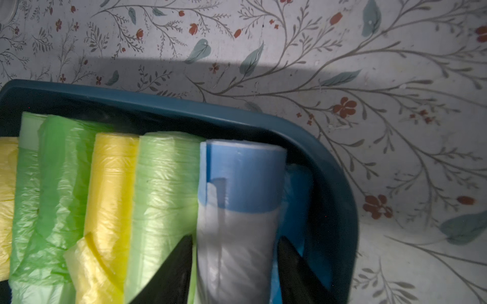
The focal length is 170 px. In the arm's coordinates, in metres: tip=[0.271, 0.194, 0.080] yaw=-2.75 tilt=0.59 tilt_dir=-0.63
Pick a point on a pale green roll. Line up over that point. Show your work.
Pale green roll: pixel (163, 184)
Spot straight below the gripper: (262, 209)
Offset right in the picture ≈ -0.038 m
Offset up in the picture ≈ 0.032 m
Picture right, in the arm's axes = (cos(yaw), sin(yaw)) = (cos(-2.75), sin(-2.75)) = (-0.924, -0.382)
Picture up, in the arm's axes = (-sin(yaw), cos(yaw)) = (0.382, -0.924)
Move = offset right · picture right + offset up · picture up = -0.038 · (-0.924, -0.382) + 0.032 · (0.382, -0.924) = (0.047, -0.015) m
New position = tip + move = (0.271, 0.194) + (0.047, -0.015) = (0.318, 0.179) m
Distance to move = √(0.047² + (-0.015)²) = 0.049 m
Lined up to begin with (within 0.02 m)? 0.049 ≥ 0.02, so no
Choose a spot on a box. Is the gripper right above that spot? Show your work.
Box: pixel (185, 108)
Spot straight below the gripper: (262, 209)
Offset right in the picture ≈ -0.032 m
Offset up in the picture ≈ 0.074 m
Picture right, in the arm's axes = (cos(yaw), sin(yaw)) = (cos(-2.75), sin(-2.75)) = (-0.924, -0.382)
Picture up, in the arm's axes = (-sin(yaw), cos(yaw)) = (0.382, -0.924)
Move = offset right · picture right + offset up · picture up = -0.032 · (-0.924, -0.382) + 0.074 · (0.382, -0.924) = (0.058, -0.056) m
New position = tip + move = (0.271, 0.194) + (0.058, -0.056) = (0.329, 0.138) m
Distance to move = √(0.058² + (-0.056)²) = 0.081 m
Lined up (within 0.02 m)? 0.081 ≥ 0.02, so no
